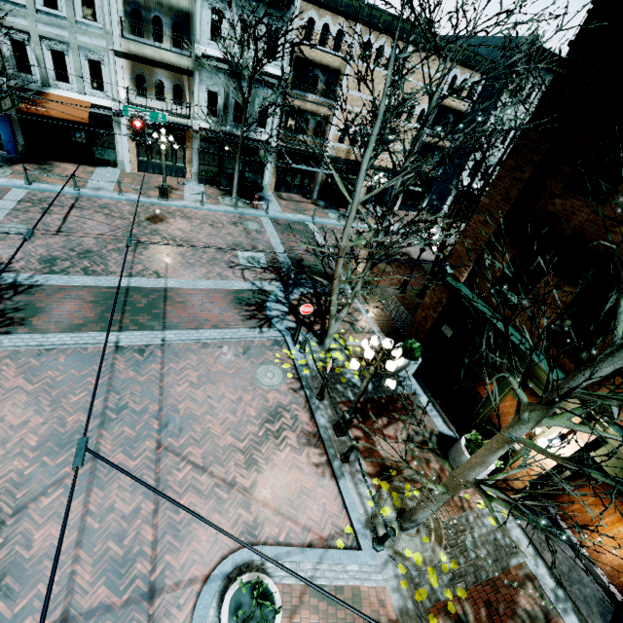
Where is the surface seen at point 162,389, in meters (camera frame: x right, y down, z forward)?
(-4.25, 2.23, 8.87)

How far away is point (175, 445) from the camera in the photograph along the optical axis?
778 cm

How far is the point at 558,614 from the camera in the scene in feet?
22.6

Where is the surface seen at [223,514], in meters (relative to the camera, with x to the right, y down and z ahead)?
(-1.95, 4.49, 6.89)

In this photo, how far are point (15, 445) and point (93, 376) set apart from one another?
2.17 meters

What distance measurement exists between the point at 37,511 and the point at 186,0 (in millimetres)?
22907

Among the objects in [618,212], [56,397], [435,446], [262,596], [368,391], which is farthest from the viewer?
[368,391]

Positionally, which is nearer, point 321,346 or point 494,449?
point 494,449

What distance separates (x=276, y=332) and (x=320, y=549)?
274 inches

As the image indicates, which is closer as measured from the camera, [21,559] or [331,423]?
[21,559]

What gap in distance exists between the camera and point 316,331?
40.5 feet

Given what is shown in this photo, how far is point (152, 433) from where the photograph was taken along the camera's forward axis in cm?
786

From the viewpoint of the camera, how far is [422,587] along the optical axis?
21.8ft

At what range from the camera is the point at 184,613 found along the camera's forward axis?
5559 millimetres

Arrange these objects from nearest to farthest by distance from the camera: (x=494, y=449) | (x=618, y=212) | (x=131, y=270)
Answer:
1. (x=494, y=449)
2. (x=618, y=212)
3. (x=131, y=270)

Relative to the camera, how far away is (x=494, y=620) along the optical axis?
6516 millimetres

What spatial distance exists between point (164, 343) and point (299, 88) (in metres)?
19.3

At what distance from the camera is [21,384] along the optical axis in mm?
7992

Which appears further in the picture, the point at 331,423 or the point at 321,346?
the point at 321,346

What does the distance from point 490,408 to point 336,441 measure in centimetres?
455

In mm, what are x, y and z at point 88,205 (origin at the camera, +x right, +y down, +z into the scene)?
(-11357, -5369, 15836)

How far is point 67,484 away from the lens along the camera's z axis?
6609 millimetres

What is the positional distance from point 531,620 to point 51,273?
17.1m
